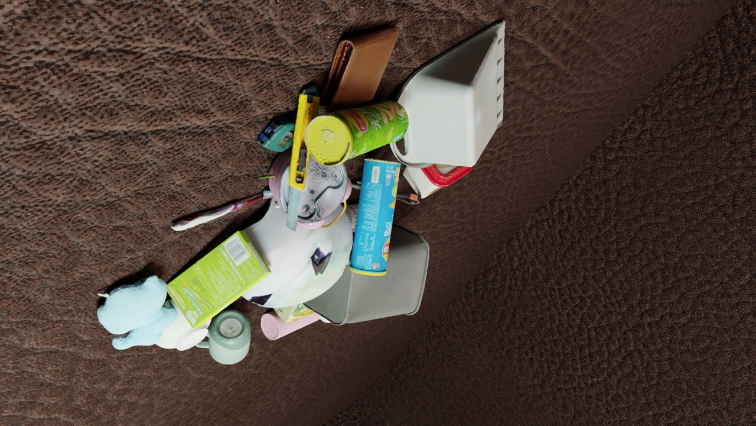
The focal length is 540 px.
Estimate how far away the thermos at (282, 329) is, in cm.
133.7
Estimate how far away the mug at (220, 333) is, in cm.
111.3
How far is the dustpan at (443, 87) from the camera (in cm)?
99.8
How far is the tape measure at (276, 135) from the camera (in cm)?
76.8
